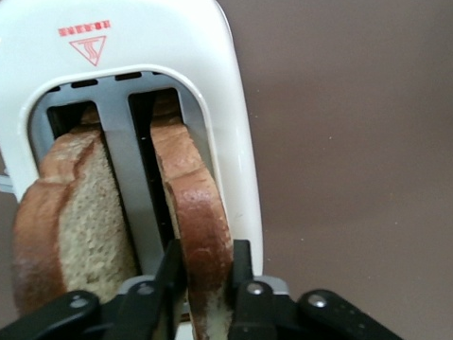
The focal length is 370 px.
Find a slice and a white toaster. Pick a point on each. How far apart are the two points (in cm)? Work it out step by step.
Slice: at (195, 207), depth ≈ 13.9 cm
White toaster: at (114, 22), depth ≈ 16.9 cm
Gap in the image plane ≈ 8.8 cm
Depth gap = 16.9 - 13.9 = 3.0 cm
Total distance = sqrt(gap in the image plane^2 + depth gap^2) = sqrt(8.8^2 + 3.0^2) = 9.3 cm
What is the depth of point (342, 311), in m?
0.104
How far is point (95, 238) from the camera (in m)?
0.163
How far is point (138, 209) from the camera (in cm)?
20.0
